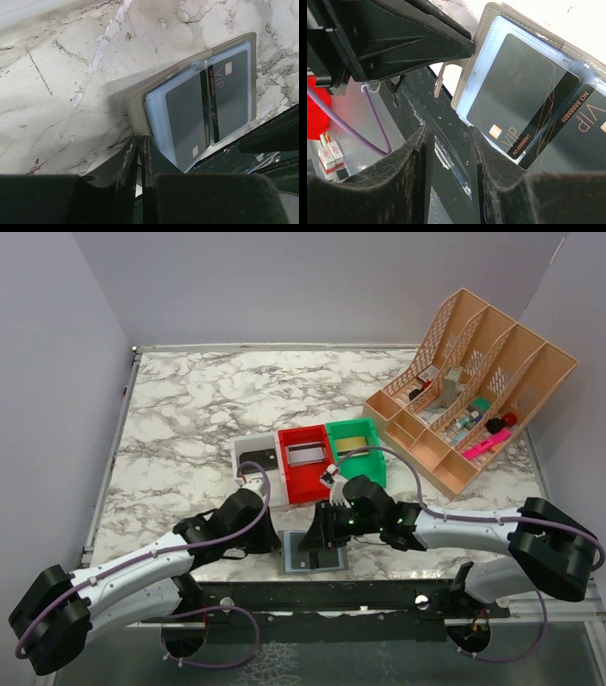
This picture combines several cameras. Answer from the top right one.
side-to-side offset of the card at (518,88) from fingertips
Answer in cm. right by 4.6 cm
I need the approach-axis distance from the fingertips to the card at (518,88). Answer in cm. 3.4 cm
